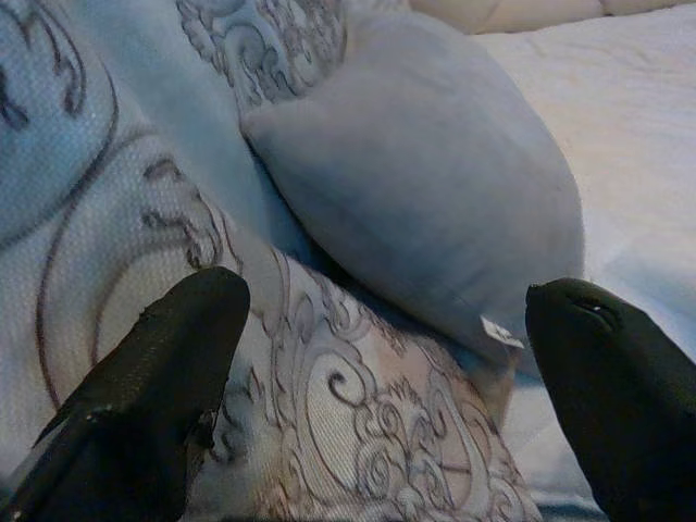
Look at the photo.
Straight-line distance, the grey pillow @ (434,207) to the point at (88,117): 18 centimeters.
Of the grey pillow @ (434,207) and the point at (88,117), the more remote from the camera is the grey pillow @ (434,207).
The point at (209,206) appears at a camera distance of 14 centimeters.
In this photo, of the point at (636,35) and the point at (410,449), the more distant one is the point at (636,35).
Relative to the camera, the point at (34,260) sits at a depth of 10 centimeters.
